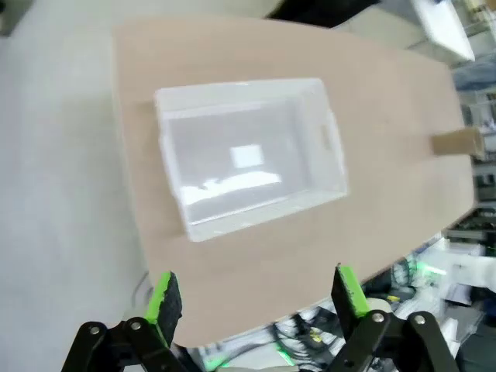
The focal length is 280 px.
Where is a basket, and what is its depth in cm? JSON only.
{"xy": [256, 204], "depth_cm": 48.2}
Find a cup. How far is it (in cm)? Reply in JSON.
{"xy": [457, 142], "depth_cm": 65.3}
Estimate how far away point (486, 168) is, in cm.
168.7
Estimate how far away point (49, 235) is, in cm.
101.8
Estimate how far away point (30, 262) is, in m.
0.97
